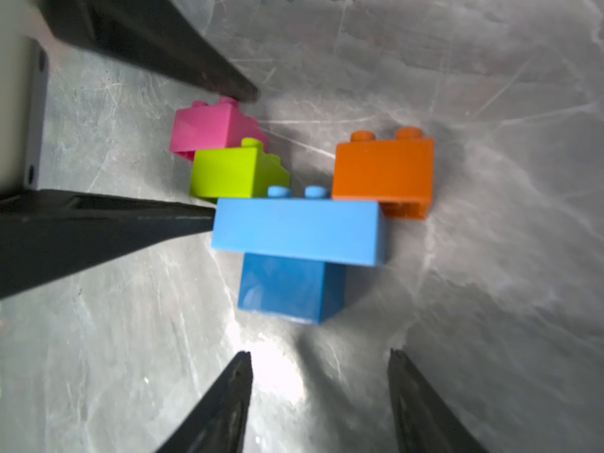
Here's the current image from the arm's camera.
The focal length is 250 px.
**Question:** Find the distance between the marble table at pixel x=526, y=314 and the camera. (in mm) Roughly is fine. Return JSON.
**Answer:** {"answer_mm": 84}

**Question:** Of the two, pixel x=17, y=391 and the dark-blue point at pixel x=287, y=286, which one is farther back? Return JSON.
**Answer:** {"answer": "pixel x=17, y=391"}

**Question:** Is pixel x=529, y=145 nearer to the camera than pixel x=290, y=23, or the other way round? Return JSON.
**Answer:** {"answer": "pixel x=529, y=145"}

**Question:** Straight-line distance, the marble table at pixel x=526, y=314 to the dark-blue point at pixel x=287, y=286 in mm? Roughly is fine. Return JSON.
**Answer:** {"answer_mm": 82}

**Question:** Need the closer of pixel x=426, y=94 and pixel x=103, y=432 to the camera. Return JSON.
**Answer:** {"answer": "pixel x=426, y=94"}

